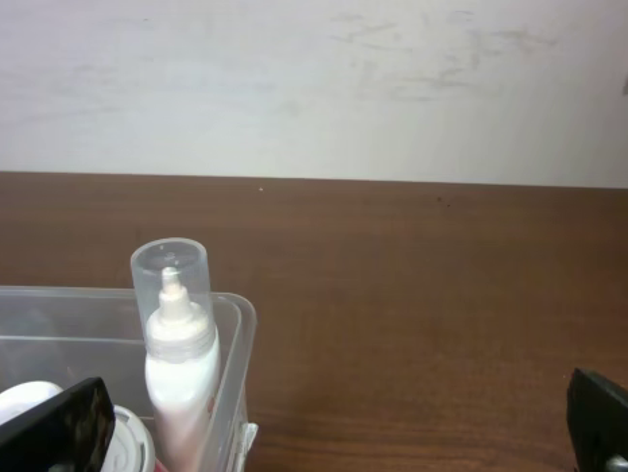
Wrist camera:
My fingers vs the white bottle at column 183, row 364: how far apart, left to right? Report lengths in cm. 5.9 cm to the left.
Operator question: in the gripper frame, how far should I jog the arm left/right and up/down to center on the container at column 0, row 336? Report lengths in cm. 18.8 cm to the left / 8.4 cm down.
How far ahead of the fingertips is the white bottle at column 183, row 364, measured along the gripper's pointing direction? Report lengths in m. 0.074 m.
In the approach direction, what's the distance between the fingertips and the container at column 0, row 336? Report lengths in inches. 5.2 in.
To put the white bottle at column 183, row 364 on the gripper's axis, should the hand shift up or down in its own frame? Down.
